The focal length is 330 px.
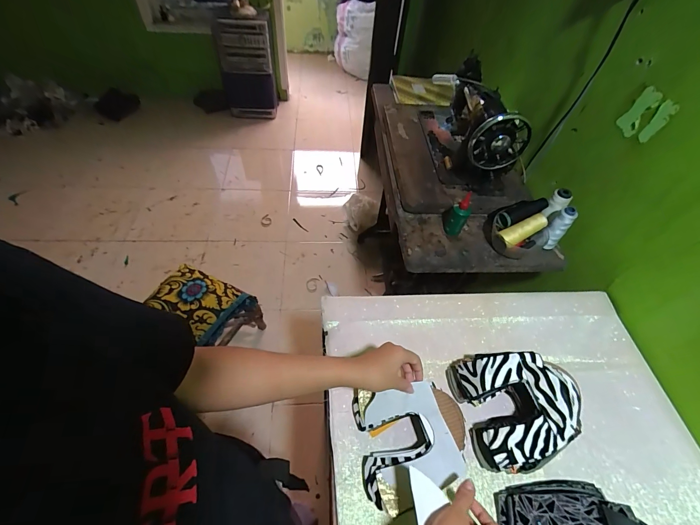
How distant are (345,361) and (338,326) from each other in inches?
6.88

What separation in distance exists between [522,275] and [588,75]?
0.524m

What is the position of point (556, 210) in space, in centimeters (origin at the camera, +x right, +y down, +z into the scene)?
(48.0, -12.0, 75.8)

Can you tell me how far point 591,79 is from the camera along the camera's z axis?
709 mm

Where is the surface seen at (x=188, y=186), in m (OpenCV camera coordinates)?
(-0.942, -0.446, 1.902)

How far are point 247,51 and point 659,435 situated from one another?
2.416 metres

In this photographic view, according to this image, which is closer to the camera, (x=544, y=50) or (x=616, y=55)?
(x=616, y=55)

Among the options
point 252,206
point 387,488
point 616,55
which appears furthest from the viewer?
point 252,206

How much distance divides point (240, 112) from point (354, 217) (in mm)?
1263

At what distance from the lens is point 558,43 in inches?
33.25

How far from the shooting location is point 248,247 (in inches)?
65.73

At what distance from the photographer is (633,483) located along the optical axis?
0.505 m

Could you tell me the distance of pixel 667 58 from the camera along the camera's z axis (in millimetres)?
579

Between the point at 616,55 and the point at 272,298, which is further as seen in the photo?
the point at 272,298

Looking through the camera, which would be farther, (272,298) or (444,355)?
(272,298)

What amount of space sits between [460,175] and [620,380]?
1.898 feet

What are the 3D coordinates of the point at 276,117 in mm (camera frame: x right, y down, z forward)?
(-551, -1083, 2436)

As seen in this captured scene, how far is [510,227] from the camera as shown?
0.749 metres

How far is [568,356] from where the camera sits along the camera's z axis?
0.623 metres

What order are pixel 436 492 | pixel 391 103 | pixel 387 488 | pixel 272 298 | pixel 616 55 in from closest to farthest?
pixel 436 492
pixel 387 488
pixel 616 55
pixel 391 103
pixel 272 298

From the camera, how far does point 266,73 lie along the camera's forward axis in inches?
84.53

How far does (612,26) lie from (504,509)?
2.893ft

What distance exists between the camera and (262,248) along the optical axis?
1681mm
